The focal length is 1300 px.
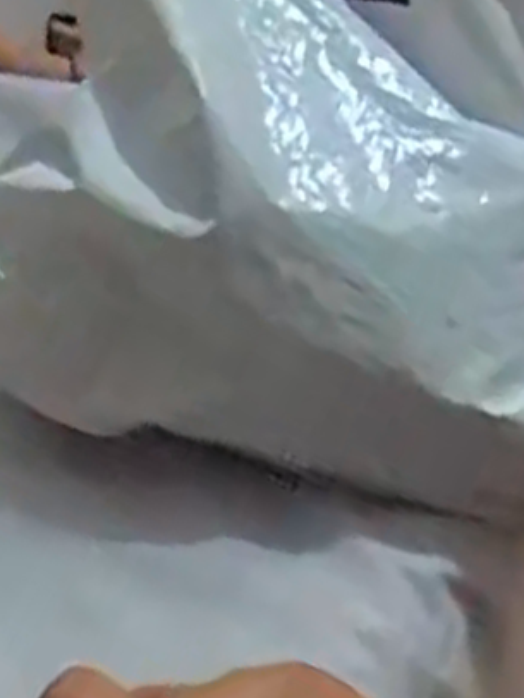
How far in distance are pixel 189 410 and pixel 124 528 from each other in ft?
0.154

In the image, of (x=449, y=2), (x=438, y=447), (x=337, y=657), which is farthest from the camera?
(x=449, y=2)

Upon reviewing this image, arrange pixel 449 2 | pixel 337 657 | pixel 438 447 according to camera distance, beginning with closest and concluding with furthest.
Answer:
pixel 337 657
pixel 438 447
pixel 449 2

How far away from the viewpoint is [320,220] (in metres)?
0.440

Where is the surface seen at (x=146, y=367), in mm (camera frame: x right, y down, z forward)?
(-41, 6, 465)

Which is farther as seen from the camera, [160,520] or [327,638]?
[160,520]

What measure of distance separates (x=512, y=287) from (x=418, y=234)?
0.128 feet

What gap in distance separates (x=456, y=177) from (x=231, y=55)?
0.093 m

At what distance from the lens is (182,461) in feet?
1.540

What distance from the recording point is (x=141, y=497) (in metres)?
0.466

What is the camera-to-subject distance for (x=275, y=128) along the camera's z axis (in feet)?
1.506

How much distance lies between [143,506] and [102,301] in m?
0.074

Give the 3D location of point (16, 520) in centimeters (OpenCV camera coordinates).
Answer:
(-8.7, 6.0, 46.9)

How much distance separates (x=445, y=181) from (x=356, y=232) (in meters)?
0.042

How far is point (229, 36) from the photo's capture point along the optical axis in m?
0.474

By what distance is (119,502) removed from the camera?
46.7cm

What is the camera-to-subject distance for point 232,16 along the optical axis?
0.481m

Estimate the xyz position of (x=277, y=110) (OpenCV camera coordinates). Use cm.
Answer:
(0.6, -8.5, 46.1)

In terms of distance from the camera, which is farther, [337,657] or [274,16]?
[274,16]

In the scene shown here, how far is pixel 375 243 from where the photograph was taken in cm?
44.3

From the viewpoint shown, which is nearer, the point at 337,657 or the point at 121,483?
the point at 337,657

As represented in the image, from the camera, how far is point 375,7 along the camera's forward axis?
1.707 feet

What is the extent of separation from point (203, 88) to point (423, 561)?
0.181 m
